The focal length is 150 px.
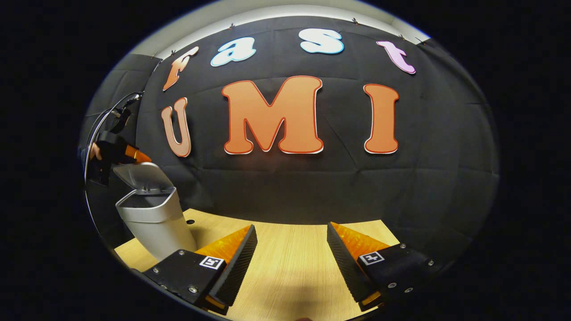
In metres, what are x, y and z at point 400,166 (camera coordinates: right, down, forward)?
(0.449, 0.009, 0.426)

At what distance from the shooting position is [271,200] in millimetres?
552

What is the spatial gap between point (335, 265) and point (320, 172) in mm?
373

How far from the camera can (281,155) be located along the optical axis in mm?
476

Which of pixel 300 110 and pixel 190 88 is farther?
pixel 190 88

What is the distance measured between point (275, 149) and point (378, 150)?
0.366 metres

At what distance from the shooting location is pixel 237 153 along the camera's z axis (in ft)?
1.620

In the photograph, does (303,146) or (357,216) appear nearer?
(303,146)

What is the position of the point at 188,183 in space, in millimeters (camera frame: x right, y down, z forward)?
(-486, 106, 595)

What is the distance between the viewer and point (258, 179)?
52.3 cm

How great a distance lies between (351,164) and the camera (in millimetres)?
454

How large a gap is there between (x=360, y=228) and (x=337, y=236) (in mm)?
540

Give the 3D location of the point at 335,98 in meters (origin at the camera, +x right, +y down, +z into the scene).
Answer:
(0.160, -0.241, 0.393)

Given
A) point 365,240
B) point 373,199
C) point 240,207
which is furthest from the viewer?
point 240,207

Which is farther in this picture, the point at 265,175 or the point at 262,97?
the point at 265,175

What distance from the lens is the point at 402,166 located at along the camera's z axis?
16.68 inches

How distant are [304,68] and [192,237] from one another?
0.804m

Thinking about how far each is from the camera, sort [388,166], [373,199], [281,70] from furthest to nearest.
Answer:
[373,199] > [388,166] > [281,70]

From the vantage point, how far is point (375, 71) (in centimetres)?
34.3

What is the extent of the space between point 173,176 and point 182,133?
0.925ft

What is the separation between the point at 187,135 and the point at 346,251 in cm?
66.8

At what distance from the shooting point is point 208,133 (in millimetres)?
494

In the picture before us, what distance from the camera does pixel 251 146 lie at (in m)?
0.477
